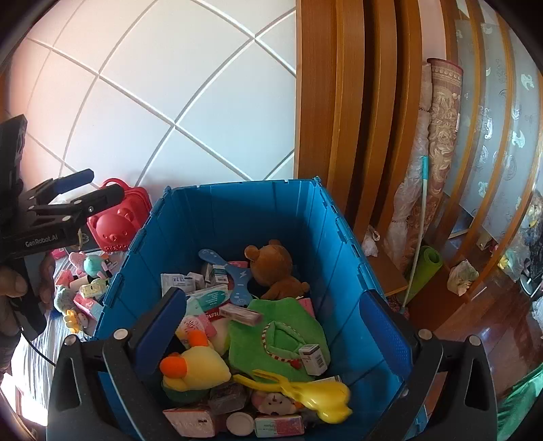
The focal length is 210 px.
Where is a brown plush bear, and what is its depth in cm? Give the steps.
Location: (272, 261)
Edges: (254, 278), (292, 264)
Size in pixels = √((292 − 254)² + (278 − 264)²) = 40 px
Actual size ≈ 10.6 cm
Depth = focal length × actual size / size in pixels = 210 × 10.6 / 40 = 55.6 cm
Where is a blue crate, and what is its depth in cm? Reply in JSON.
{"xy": [223, 218], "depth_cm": 58.0}
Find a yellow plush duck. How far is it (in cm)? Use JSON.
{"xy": [195, 369], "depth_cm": 24.6}
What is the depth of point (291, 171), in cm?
84.5
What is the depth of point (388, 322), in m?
0.078
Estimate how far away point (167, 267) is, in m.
0.438
